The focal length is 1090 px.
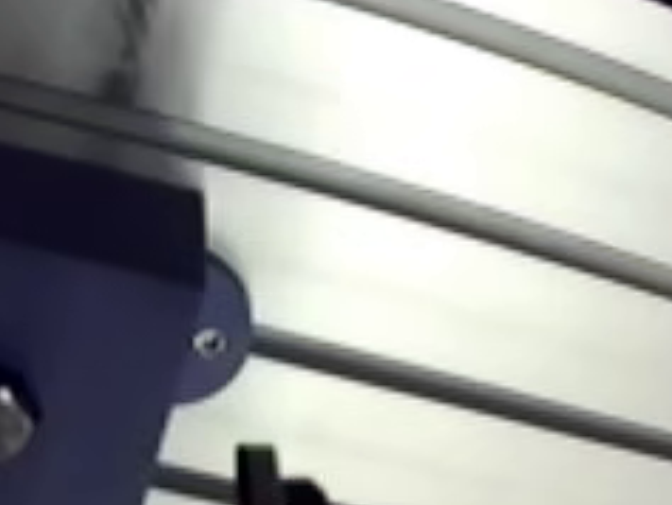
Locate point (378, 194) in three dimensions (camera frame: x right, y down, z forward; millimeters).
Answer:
(12, -16, 297)

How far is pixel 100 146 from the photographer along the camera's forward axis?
0.915 feet

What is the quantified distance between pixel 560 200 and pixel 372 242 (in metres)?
0.054

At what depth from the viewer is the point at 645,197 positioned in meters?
0.300

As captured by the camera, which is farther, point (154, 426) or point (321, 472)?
point (321, 472)

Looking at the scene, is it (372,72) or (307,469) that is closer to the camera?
(372,72)

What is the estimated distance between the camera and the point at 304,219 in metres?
0.291

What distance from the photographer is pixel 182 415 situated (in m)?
0.306

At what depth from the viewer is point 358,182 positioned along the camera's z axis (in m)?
0.296

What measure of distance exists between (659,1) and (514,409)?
127 millimetres

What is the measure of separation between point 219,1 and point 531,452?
161 millimetres

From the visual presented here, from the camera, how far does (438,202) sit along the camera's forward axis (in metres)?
0.300

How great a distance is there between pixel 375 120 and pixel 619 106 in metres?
0.068

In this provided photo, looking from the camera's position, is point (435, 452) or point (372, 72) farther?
point (435, 452)

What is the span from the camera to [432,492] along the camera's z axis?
0.325m

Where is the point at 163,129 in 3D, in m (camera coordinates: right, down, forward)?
(-0.045, -0.033, 0.284)

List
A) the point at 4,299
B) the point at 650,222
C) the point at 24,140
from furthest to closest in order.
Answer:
the point at 650,222 > the point at 24,140 > the point at 4,299

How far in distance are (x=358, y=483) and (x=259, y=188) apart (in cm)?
9.5

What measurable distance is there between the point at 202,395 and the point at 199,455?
0.024 m

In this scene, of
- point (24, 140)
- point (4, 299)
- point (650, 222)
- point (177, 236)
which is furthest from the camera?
point (650, 222)

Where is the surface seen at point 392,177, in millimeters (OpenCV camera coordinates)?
(15, -20, 289)

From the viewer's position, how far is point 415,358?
1.011ft

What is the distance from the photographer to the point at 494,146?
29.0 centimetres
